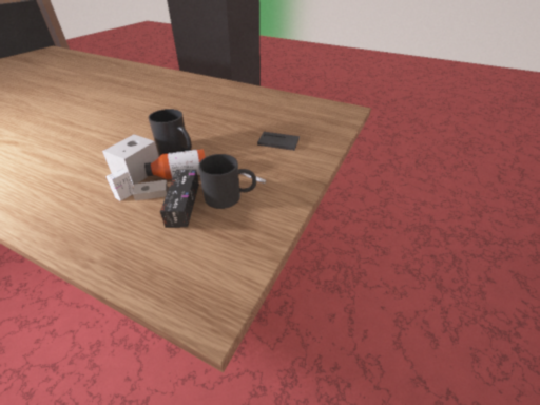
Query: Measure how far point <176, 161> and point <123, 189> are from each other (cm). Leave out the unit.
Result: 12.1
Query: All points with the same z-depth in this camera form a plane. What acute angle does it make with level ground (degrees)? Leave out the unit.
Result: 49
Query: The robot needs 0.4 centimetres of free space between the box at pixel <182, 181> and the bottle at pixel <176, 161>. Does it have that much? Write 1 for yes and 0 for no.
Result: 1
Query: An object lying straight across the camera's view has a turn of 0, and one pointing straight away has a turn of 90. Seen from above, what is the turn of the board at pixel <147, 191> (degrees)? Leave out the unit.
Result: 14
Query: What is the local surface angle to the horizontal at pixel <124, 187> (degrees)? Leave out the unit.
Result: 90
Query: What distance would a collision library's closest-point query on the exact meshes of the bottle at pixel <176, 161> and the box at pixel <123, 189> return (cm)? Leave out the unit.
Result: 3.7
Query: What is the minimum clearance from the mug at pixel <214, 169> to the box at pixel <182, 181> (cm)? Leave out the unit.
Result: 1.8
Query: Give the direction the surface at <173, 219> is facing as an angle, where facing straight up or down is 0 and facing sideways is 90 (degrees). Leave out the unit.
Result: 90
